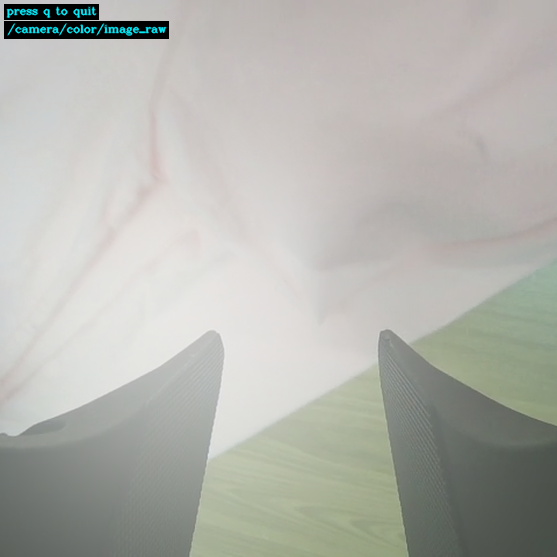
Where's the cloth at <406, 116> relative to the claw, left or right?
Aligning the TCP with the cloth at <406, 116> requires a shift to the right.
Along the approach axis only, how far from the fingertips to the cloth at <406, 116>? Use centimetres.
Counting only the direction the gripper points, the cloth at <406, 116> is ahead of the jaw tips by 7.4 centimetres.
